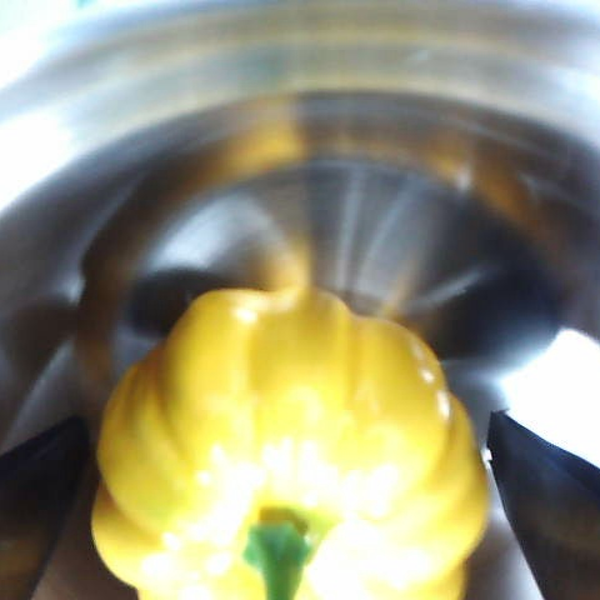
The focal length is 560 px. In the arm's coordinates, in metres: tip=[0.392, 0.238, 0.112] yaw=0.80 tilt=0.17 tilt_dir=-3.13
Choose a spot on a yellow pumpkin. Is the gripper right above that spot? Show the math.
Yellow pumpkin: pixel (290, 414)
Where the gripper would land: (292, 433)
Gap right in the image ≈ 0.002 m
Gap up in the image ≈ 0.020 m
Image right, in the arm's axes = (cos(yaw), sin(yaw)) = (cos(0.80), sin(0.80)) = (0.697, 0.717)
Image up, in the arm's axes = (-sin(yaw), cos(yaw)) = (-0.717, 0.697)
Move = gap right × image right + gap up × image up = 0.002 × (0.697, 0.717) + 0.020 × (-0.717, 0.697) = (-0.013, 0.015) m
Target = tip + move = (0.392, 0.238) + (-0.013, 0.015) = (0.379, 0.253) m
Distance to move = √((-0.013)² + 0.015²) = 0.01985 m
Lined up (within 0.02 m)? 0.01985 < 0.02, so yes
